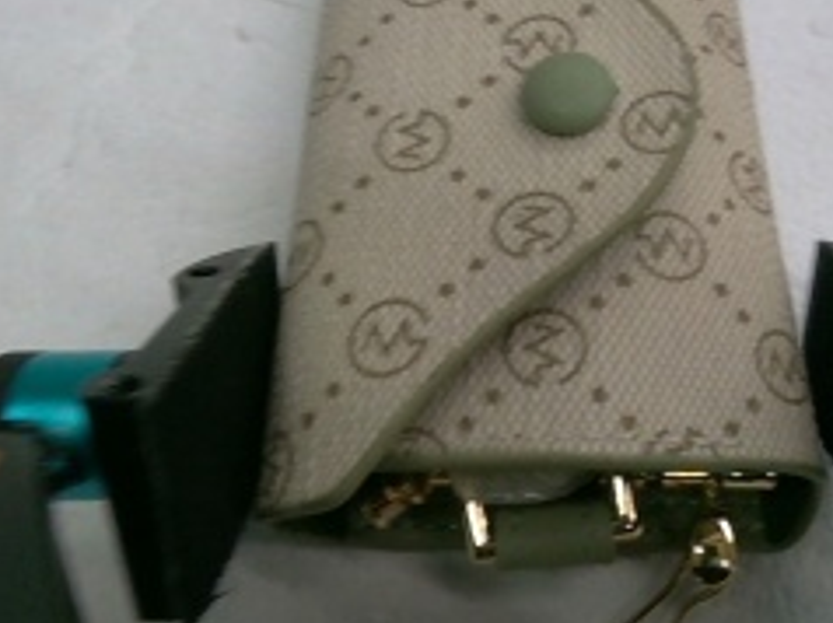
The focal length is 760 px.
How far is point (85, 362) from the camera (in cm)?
7.5
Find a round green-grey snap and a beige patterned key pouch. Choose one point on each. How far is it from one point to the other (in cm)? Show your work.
Round green-grey snap: pixel (568, 92), depth ≈ 8.0 cm
Beige patterned key pouch: pixel (540, 386), depth ≈ 7.6 cm
Gap across the image ≈ 3.1 cm
Depth gap = 8.0 − 7.6 = 0.4 cm
Total distance = √(gap across the image² + depth gap²) = √(3.1² + 0.4²) = 3.1 cm
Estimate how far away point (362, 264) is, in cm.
7.9
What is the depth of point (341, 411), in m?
0.07
